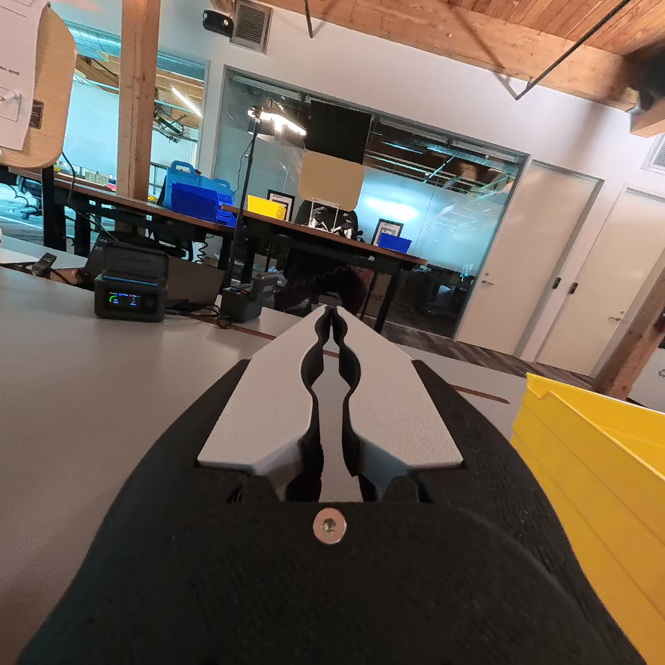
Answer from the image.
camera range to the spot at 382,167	137.6 inches
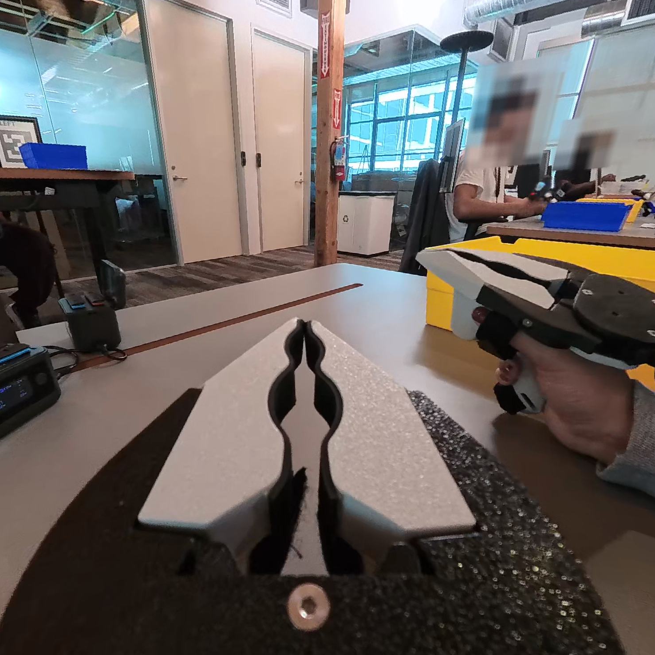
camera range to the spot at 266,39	170.7 inches
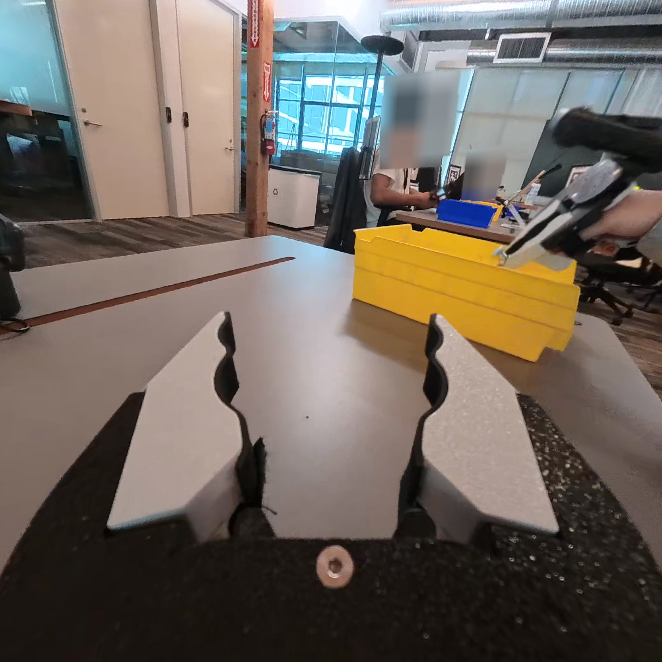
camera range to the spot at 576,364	16.1 inches
